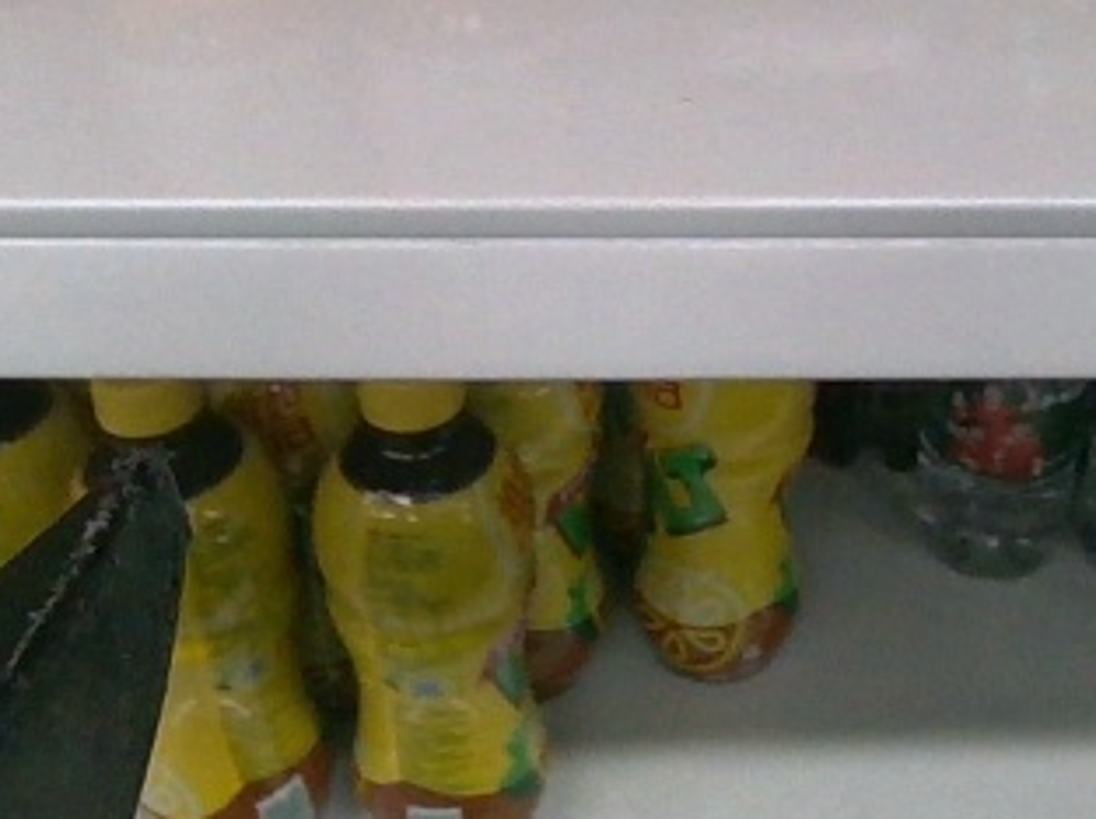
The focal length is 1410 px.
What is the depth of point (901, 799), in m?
0.51
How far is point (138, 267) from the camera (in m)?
0.27
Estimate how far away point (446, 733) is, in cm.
43.8
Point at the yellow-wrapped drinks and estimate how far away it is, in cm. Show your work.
Position in the image: (421, 628)
Opposite edges: (340, 635), (522, 622)
Apparent size = √((522 - 340)² + (635 - 622)²) = 182 px
True size ≈ 5.4 cm
Depth = focal length · true size / apparent size = 1410 · 5.4 / 182 = 41.8 cm
